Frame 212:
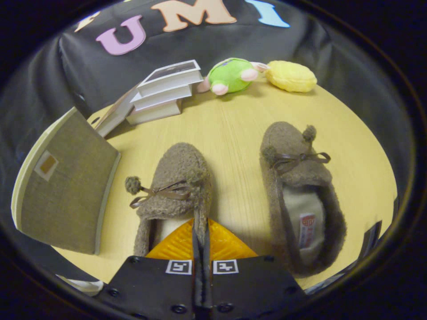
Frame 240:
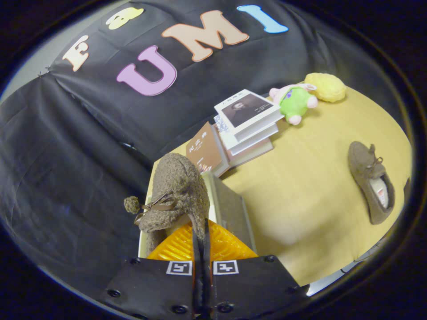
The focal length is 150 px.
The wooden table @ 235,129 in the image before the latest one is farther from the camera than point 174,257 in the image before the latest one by 20.9cm.
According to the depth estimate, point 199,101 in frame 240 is 74.8cm from the camera.
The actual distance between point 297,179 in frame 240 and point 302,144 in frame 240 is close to 13.4cm.
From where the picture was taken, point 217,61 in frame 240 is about 57.0cm away.
